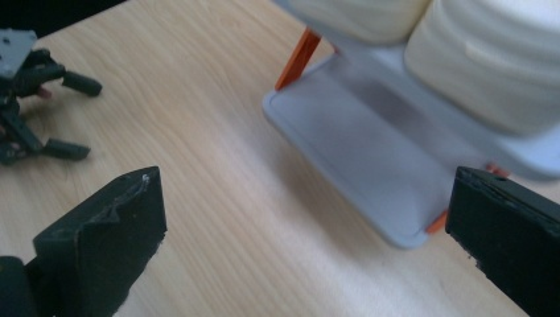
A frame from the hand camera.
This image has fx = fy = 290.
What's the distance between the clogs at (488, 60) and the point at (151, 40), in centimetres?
Around 43.7 cm, point to point.
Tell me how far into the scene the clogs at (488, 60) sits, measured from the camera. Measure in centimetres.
12.5 cm or so.
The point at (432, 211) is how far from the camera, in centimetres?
Roughly 29.3 cm from the viewpoint.
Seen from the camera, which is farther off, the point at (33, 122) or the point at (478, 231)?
The point at (33, 122) is farther.
